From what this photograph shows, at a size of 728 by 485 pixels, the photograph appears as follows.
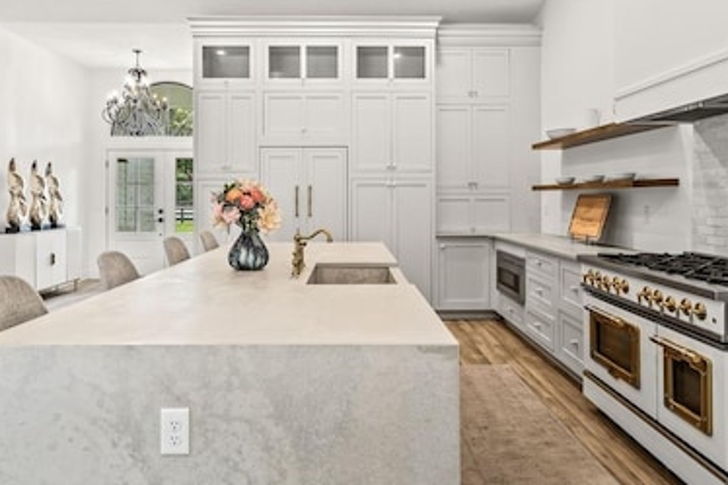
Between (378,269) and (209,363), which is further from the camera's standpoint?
(378,269)

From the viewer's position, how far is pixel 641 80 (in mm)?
2931

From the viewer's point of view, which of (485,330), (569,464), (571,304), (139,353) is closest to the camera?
(139,353)

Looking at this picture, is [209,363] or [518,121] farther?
[518,121]

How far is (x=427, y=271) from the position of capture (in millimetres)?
5769

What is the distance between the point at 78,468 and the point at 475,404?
2.52m

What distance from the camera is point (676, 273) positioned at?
2.66m

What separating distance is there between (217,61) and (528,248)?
3458 mm

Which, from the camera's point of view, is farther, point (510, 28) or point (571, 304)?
point (510, 28)

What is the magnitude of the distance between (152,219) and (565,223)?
590cm

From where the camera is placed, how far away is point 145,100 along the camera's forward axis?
7.42 metres

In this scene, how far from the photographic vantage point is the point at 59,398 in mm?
1463

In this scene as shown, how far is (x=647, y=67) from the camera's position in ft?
9.42

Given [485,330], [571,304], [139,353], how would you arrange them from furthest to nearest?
[485,330]
[571,304]
[139,353]

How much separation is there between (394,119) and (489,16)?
1.51 metres

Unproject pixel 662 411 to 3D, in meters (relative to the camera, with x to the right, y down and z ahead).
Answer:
(1.32, 0.74, 2.65)

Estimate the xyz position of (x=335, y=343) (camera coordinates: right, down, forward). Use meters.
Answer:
(-0.07, 0.25, 1.48)

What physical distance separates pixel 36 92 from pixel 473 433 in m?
6.63

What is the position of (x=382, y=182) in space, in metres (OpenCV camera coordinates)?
(0.18, -0.61, 5.71)

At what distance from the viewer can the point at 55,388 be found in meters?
1.46

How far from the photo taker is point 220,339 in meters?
1.50

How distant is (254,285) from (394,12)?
4.24 m

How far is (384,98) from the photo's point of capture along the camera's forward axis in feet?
18.6
